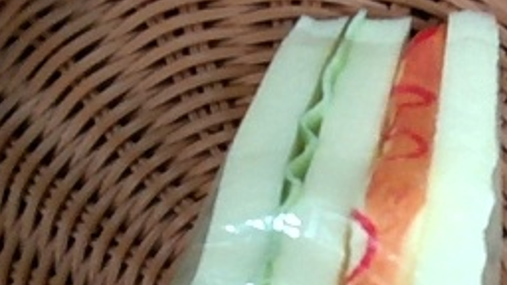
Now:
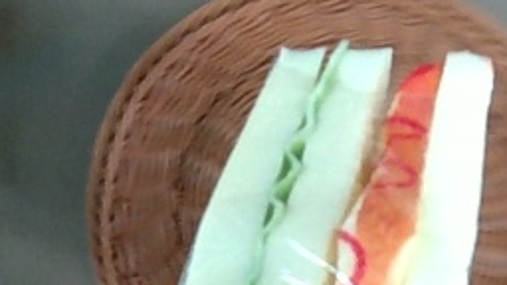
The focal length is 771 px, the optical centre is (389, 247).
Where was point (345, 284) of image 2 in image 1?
moved
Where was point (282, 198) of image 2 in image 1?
moved
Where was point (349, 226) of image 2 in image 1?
moved
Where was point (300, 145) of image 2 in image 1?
moved
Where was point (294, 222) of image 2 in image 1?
moved
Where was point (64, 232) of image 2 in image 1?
out of view
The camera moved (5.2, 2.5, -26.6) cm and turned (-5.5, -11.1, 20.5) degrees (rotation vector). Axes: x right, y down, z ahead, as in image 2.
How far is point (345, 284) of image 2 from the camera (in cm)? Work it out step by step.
In image 1: it moved, so can't triangulate
Estimated depth ≈ 12.6 cm
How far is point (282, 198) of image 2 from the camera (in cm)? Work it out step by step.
In image 1: it moved, so can't triangulate
Estimated depth ≈ 13.7 cm
